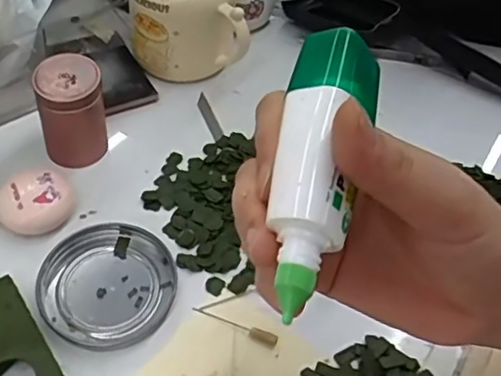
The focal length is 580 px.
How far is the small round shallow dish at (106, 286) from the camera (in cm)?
34.5
